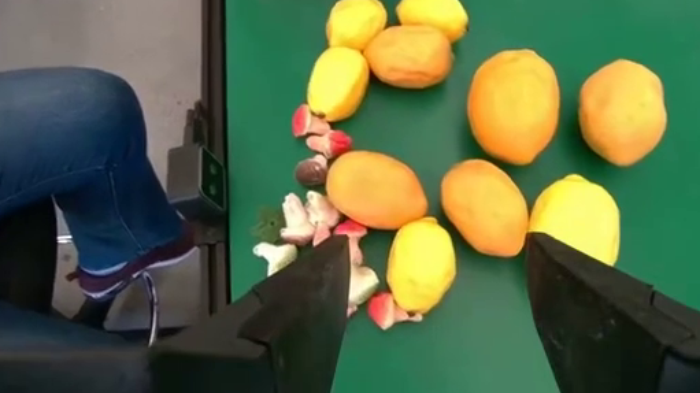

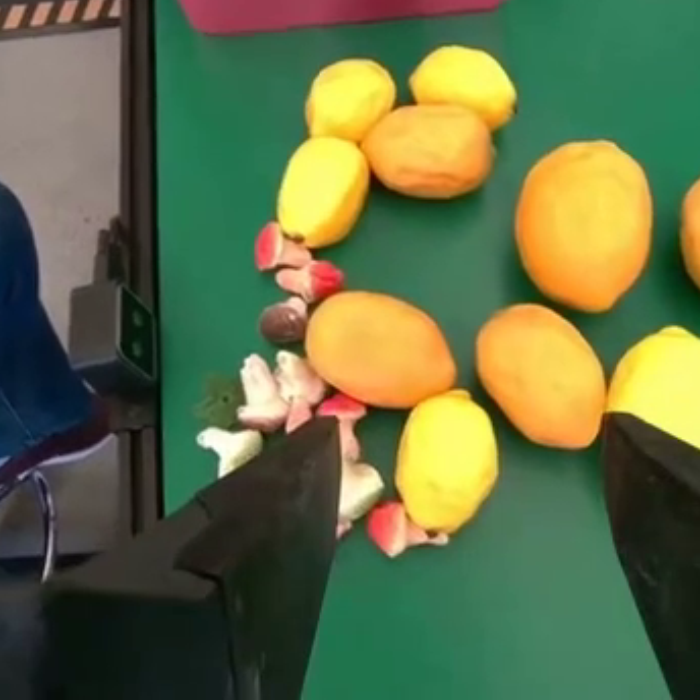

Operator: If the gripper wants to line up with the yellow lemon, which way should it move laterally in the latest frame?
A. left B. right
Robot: B. right
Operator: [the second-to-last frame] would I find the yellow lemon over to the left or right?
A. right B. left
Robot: A. right
